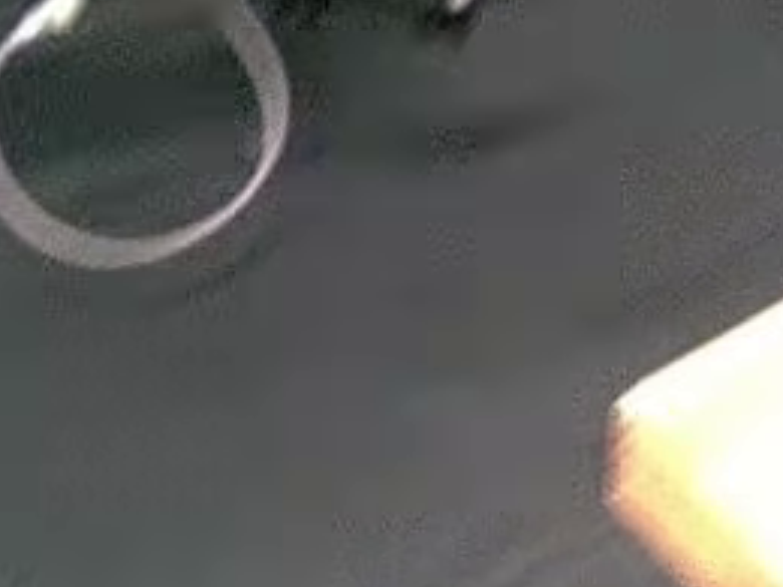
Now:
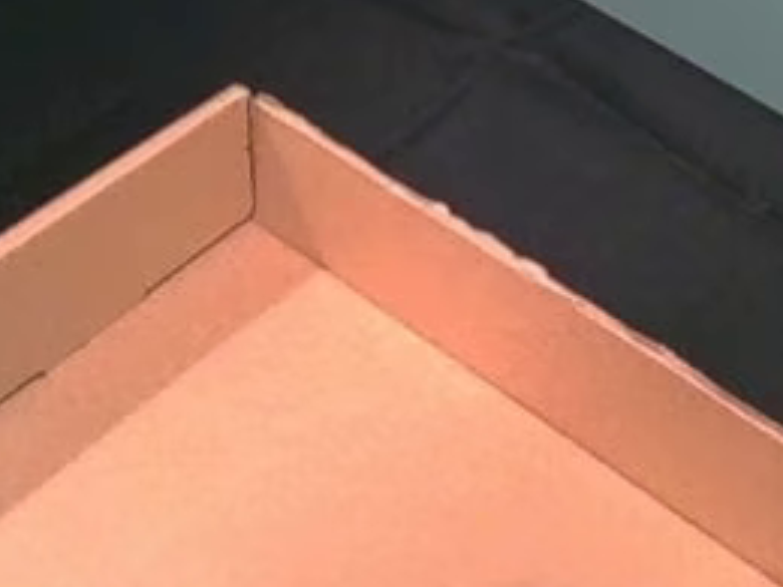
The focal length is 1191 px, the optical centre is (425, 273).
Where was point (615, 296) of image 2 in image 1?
out of view
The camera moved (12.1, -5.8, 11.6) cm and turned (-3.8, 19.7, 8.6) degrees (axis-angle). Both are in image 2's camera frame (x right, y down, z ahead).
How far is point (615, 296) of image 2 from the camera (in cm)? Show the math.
In image 1: out of view, so can't triangulate
Estimated depth ~ 29.3 cm
